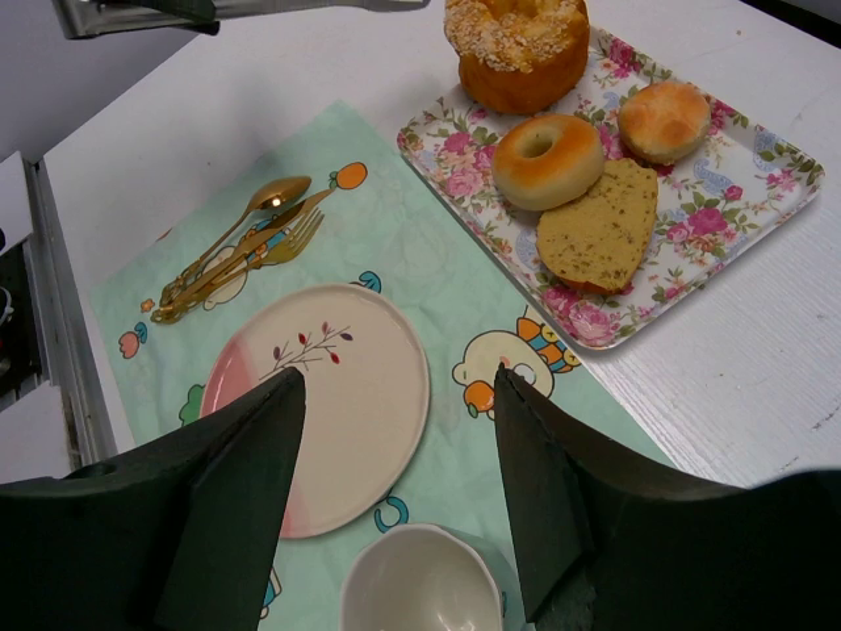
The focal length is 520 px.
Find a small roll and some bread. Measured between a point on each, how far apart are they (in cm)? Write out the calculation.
Small roll: at (664, 121), depth ≈ 38.3 cm
Bread: at (594, 239), depth ≈ 37.7 cm
Offset across the image ≈ 10.6 cm
Depth offset = 38.3 - 37.7 = 0.6 cm
Total distance = √(offset across the image² + depth offset²) = √(10.6² + 0.6²) = 10.6 cm
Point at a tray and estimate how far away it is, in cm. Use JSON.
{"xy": [737, 189], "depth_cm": 38.2}
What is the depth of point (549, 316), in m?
0.392
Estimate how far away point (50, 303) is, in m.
0.594
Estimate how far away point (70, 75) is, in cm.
72.2
